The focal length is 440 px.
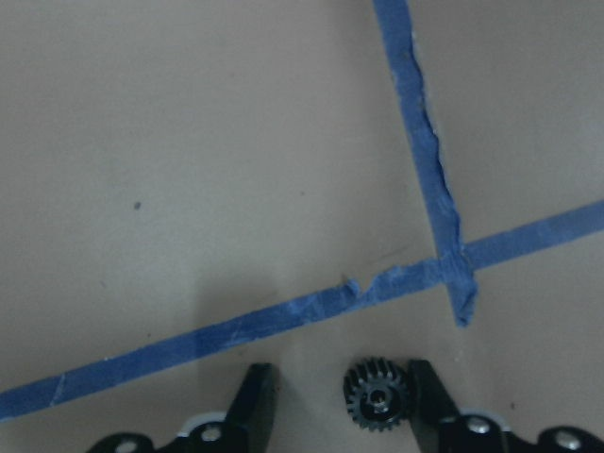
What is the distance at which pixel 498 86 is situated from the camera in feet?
0.450

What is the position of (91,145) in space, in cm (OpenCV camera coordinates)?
(-6.6, -2.6, 13.5)

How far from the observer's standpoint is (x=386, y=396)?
146 millimetres

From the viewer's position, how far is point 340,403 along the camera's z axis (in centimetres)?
15.2

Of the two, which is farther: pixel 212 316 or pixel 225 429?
pixel 212 316

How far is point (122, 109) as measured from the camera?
13.4cm

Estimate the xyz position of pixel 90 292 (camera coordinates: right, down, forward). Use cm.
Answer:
(-7.0, 2.1, 14.3)

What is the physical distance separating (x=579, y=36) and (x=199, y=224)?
133 millimetres

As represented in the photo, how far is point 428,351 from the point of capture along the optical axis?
5.93 inches

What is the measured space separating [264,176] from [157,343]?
66 mm

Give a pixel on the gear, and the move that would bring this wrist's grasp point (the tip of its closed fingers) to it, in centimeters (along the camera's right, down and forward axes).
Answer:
(377, 406), offset (1.2, 0.2, -1.4)

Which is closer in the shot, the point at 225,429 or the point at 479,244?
the point at 225,429

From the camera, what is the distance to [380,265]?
0.476 ft

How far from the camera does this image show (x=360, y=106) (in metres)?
0.136

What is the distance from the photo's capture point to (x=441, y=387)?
133 millimetres

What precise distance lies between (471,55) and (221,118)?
8.0 cm

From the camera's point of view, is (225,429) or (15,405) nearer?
(225,429)

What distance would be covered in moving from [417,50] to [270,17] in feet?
0.151
